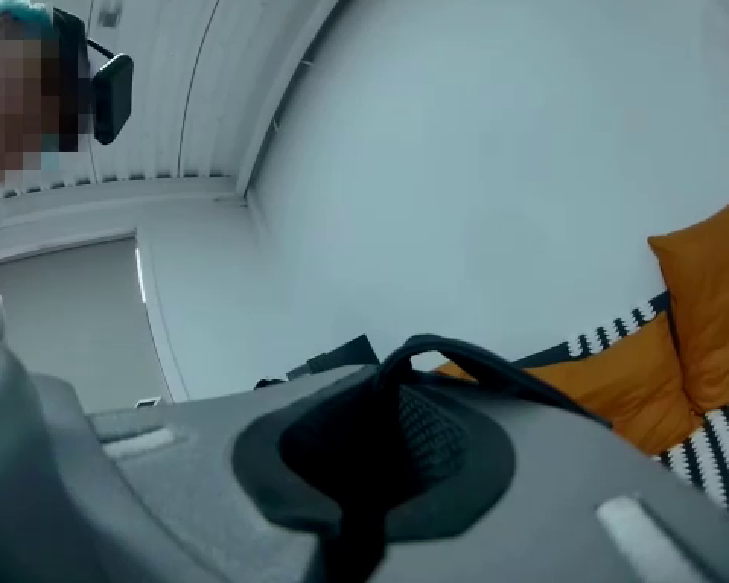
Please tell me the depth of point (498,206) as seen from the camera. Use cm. Around 80.5 cm.
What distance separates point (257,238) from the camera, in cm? I'd estimate 221.5 cm.
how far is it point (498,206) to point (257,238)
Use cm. That's roughly 218.1 cm.
